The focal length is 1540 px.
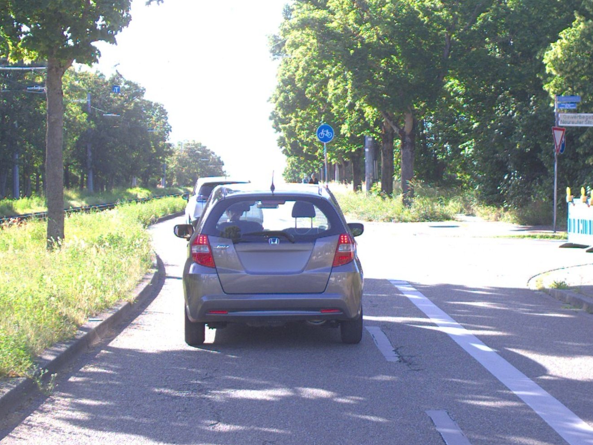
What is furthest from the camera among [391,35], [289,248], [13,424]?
[391,35]

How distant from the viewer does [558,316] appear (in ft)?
59.9

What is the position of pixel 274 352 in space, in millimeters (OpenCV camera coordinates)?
(-202, 1177, 14115)

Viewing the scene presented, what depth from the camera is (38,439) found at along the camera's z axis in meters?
9.27

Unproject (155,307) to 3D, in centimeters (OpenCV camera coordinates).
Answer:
(-173, 103, 1899)

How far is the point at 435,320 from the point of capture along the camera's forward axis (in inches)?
685

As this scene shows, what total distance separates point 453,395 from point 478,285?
475 inches

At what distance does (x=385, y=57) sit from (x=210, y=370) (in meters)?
37.4

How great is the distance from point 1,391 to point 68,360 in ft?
7.35

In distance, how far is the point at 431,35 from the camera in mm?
49870

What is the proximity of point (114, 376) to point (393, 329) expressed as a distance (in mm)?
4766

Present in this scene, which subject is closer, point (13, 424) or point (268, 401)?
point (13, 424)

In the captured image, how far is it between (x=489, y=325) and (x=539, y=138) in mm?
28543

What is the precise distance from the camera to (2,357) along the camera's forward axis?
34.0ft

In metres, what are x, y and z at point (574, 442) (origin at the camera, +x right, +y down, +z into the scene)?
(1.69, 1.33, 9.37)

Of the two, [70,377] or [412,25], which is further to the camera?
[412,25]

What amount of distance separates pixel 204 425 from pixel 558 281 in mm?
15208

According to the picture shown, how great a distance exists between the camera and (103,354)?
13.8 metres

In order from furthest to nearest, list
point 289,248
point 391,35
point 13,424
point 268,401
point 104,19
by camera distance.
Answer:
point 391,35, point 104,19, point 289,248, point 268,401, point 13,424

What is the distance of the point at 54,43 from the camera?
25696 millimetres

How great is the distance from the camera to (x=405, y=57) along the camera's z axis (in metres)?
49.7

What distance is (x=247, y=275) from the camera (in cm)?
1334

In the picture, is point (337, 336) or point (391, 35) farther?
point (391, 35)
